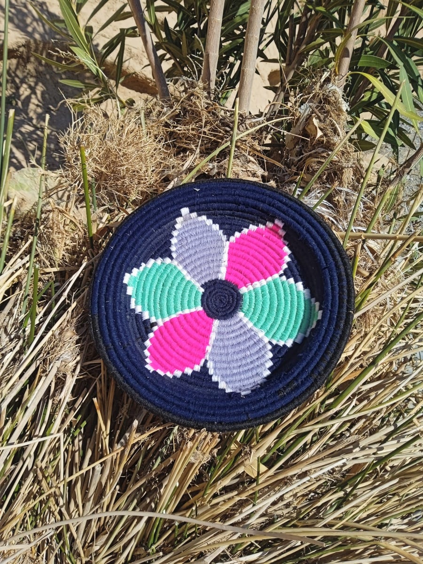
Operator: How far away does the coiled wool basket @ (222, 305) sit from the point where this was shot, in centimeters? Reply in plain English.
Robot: In camera coordinates, the coiled wool basket @ (222, 305) has a depth of 75.2 centimeters.
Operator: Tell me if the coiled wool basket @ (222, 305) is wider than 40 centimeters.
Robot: No.
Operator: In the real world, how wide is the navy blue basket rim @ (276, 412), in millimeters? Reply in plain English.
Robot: The width across the navy blue basket rim @ (276, 412) works out to 289 millimeters.
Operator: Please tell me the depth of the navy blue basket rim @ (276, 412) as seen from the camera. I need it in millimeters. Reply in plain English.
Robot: From the lens, the navy blue basket rim @ (276, 412) is about 706 millimeters away.
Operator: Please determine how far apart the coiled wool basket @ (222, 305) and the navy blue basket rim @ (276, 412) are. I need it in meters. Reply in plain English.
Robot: The distance of the coiled wool basket @ (222, 305) from the navy blue basket rim @ (276, 412) is about 0.140 meters.
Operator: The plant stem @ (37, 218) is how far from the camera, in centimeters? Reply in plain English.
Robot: Looking through the camera, the plant stem @ (37, 218) is about 75.9 centimeters away.
